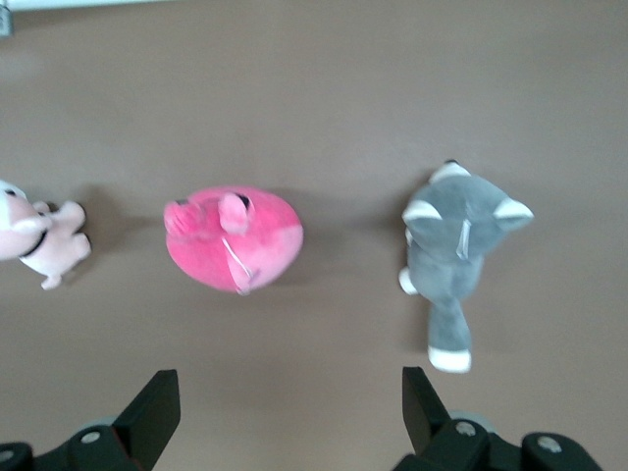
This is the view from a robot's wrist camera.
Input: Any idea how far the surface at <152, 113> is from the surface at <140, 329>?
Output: approx 36.4 cm
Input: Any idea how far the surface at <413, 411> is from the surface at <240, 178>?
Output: approx 51.8 cm
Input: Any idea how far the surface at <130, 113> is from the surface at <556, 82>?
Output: approx 64.8 cm
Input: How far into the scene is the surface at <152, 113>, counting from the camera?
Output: About 60.7 cm.
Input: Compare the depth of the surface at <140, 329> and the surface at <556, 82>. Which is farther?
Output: The surface at <140, 329> is farther.
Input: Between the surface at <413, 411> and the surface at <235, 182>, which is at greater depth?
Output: The surface at <235, 182> is farther.
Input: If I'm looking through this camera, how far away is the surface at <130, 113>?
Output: Somewhere near 61.1 cm.
